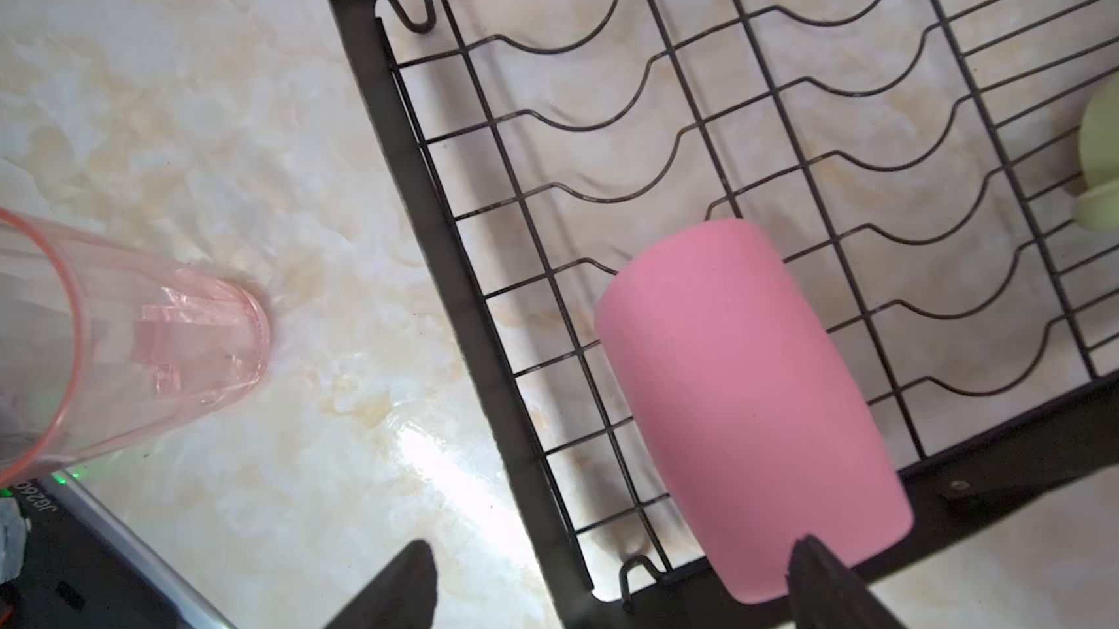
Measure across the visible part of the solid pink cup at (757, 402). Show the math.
Real size ≈ 6.9 cm
Edge pixels: (651, 456), (843, 360)
Size in pixels = √((843 − 651)² + (456 − 360)²) = 215 px
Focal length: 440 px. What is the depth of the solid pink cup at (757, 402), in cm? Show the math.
Distance = focal length × real size / size in pixels = 440 × 6.9 / 215 = 14.1 cm
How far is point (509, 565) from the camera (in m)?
0.22
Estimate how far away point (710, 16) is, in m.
0.22
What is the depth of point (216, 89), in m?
0.22
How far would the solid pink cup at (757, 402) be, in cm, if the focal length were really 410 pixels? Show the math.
Distance = focal length × real size / size in pixels = 410 × 6.9 / 215 = 13.2 cm
